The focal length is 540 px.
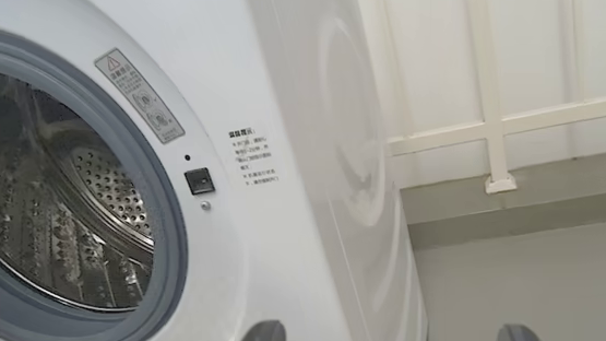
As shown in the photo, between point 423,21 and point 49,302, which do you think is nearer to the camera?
point 49,302

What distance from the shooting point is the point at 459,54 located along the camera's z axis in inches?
46.24

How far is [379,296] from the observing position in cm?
58.3

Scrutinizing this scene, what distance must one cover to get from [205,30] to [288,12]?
3.76 inches

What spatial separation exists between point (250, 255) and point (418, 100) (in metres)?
0.857

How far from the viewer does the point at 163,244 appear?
1.631 feet

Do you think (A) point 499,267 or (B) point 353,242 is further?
(A) point 499,267

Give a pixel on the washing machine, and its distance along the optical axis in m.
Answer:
(310, 184), 0.445 m

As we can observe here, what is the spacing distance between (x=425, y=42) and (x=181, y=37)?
34.15 inches

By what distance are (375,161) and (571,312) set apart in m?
0.436

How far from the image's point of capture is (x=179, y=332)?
1.768 feet

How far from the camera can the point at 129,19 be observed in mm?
422

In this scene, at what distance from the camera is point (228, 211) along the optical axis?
47.2cm

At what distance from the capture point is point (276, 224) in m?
0.448

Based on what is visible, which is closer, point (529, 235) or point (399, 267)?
point (399, 267)

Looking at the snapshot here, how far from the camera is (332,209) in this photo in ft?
1.601

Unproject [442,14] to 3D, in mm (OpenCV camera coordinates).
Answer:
(298, -327, 1162)

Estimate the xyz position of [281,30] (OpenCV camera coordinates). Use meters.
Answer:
(-0.016, -0.110, 0.451)
